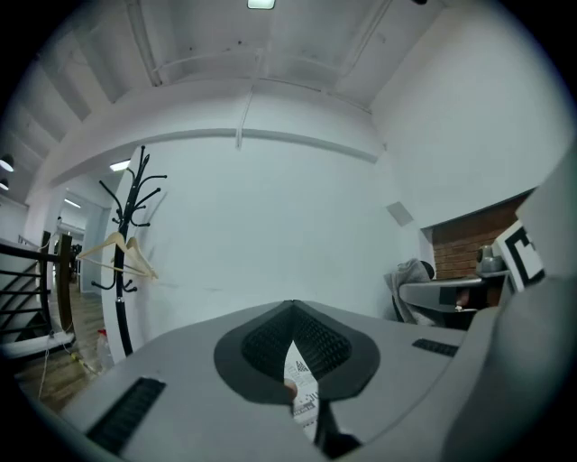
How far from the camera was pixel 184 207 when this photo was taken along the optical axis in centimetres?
73.1

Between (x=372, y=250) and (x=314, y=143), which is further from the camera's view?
(x=314, y=143)

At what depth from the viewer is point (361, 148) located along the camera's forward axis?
3.537 feet

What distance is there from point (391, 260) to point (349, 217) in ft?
1.639

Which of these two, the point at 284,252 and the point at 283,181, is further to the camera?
the point at 283,181

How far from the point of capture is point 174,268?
64.2 centimetres

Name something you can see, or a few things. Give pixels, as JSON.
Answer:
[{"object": "printed book", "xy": [303, 385]}]

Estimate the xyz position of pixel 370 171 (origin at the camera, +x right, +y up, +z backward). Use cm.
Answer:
(74.4, 56.3, -110.6)

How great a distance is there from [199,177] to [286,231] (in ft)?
2.299

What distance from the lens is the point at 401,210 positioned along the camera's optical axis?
0.991m

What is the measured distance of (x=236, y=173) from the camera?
33.42 inches

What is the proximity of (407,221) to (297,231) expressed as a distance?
1012 millimetres

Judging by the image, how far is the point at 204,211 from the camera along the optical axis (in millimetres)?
751

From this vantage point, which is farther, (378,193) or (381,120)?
(381,120)

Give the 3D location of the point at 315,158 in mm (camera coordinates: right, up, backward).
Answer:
(193, 592, -1005)

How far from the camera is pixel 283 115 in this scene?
987 mm

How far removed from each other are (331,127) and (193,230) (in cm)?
140.3

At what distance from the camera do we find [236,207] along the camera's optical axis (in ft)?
2.613
